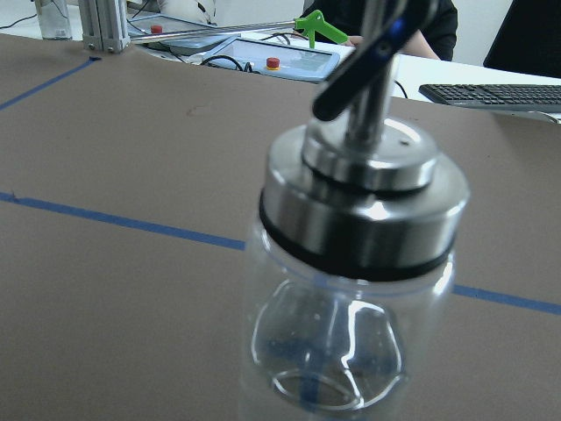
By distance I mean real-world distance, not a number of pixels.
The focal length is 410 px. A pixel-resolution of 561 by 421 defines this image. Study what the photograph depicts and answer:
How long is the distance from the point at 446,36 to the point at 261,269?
1.461 metres

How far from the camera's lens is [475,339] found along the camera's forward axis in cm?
27.0

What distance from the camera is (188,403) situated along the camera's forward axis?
21.6cm

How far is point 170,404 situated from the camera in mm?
214

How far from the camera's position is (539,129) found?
0.582m

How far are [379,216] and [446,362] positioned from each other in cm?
20.8

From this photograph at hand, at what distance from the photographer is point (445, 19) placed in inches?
52.19

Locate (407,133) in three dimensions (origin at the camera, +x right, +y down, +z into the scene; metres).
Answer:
(0.032, -0.019, 0.103)

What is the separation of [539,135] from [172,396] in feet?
1.903

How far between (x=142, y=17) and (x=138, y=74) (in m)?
0.697

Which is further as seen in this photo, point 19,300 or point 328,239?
point 19,300

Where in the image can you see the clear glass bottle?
(351, 289)

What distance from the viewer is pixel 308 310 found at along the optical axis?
10.6 cm

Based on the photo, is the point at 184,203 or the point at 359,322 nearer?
the point at 359,322

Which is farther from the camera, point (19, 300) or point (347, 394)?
point (19, 300)

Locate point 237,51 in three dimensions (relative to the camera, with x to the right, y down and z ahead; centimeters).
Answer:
(-10.9, -38.8, 99.5)

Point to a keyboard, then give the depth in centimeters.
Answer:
[500,95], 95.2 centimeters

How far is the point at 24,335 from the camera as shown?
23.8cm

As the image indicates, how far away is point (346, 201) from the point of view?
89 millimetres
